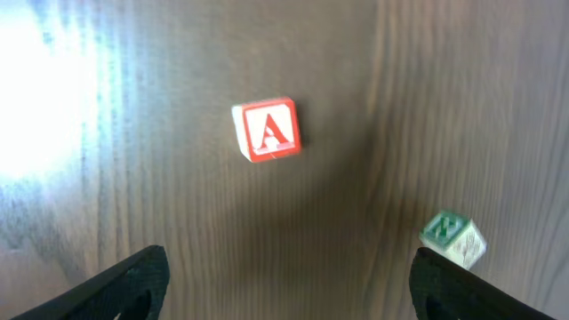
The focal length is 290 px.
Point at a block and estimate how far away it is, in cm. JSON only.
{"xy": [265, 120], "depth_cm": 15.6}
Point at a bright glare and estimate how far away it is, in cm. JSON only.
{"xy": [48, 75], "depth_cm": 14.8}
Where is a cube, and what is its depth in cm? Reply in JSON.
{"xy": [451, 236], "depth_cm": 22.0}
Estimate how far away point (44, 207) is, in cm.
15.8
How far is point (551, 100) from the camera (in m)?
0.26
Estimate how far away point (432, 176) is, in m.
0.23
